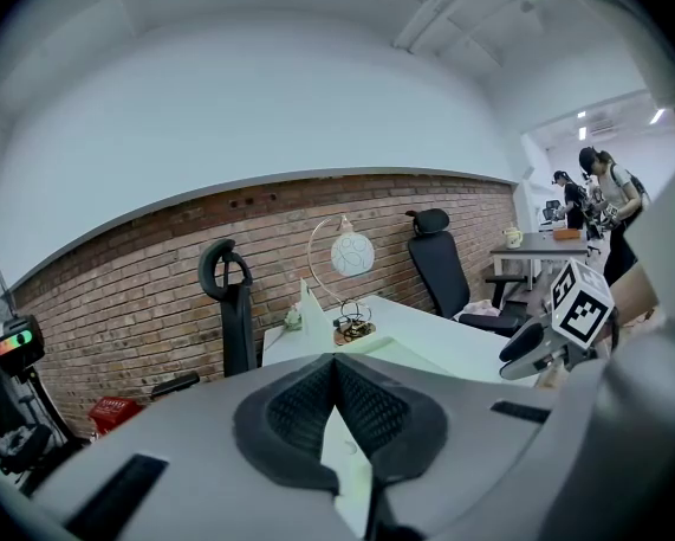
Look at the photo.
How far back from the lens is the spot at pixel [179, 308]? (in centimeters) No need to be exact.
Answer: 67 centimetres
Give the depth of the spot at pixel [229, 180] relative to the camera. (in centimeters) No need to be exact.
Answer: 61 centimetres
Compute the depth of the spot at pixel [285, 121] in camera coordinates. (in centimeters) No need to be exact.
Answer: 67 centimetres
What is the depth value of the spot at pixel [422, 253]? (in centimeters) No need to be exact.
Answer: 89 centimetres
How far is the spot at pixel [468, 359] from where the picture was taken? (in centimeters) No need to be exact.
Answer: 34 centimetres
Between the spot at pixel [229, 180] and the spot at pixel [364, 163], what's the distance? (in centimeters) No need to be exact.
Answer: 64 centimetres
